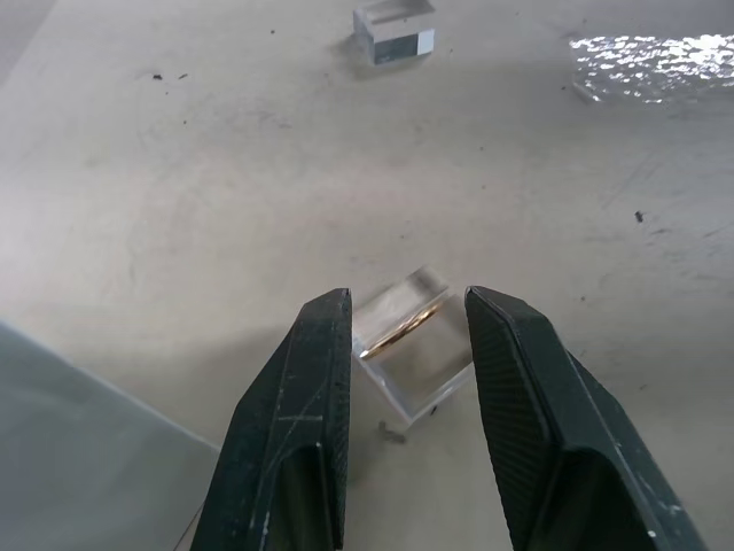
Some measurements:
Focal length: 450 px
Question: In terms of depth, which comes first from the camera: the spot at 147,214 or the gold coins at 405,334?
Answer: the gold coins at 405,334

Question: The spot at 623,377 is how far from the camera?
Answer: 0.118m

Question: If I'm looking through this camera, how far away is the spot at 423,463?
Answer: 0.106m

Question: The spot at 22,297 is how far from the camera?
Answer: 0.143m

